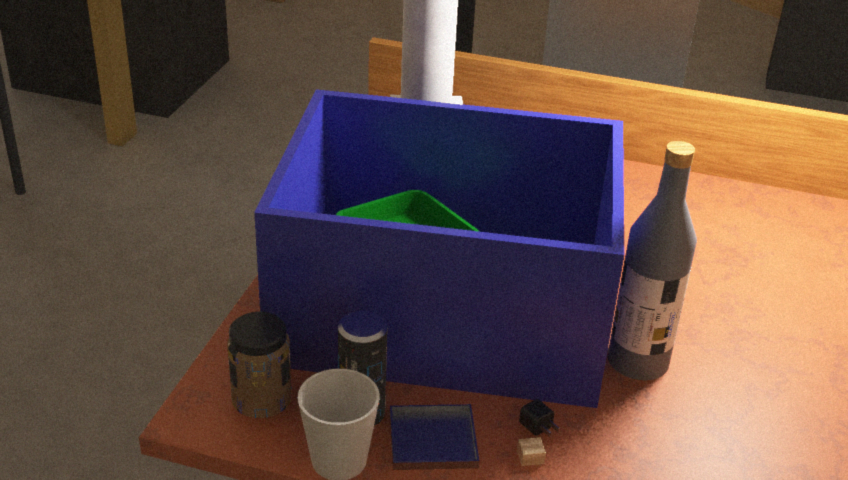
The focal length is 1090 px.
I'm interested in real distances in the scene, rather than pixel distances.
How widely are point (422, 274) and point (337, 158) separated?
0.329 meters

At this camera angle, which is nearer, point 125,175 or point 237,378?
point 237,378

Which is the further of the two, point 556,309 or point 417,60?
point 417,60

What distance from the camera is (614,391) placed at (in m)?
1.296

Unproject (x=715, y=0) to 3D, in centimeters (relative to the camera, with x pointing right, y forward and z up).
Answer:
(116.7, 435.7, 95.9)

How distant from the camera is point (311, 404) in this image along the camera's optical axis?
1.164 m

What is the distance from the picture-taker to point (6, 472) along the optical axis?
216.6cm

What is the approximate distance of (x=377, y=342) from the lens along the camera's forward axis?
3.799 ft

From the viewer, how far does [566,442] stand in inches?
48.14

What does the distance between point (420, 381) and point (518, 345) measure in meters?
0.132

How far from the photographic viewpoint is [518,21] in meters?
4.106

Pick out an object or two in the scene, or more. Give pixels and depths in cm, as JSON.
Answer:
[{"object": "block", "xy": [531, 451], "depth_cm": 118.4}, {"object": "cup", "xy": [338, 405], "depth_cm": 118.5}]

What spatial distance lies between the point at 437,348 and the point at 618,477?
9.74 inches

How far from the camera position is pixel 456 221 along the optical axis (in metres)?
1.416

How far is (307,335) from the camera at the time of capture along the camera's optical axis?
4.172 feet

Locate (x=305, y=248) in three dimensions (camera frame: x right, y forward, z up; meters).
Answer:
(-0.131, 1.201, -0.009)

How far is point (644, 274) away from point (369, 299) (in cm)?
31.2

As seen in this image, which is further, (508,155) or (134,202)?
(134,202)
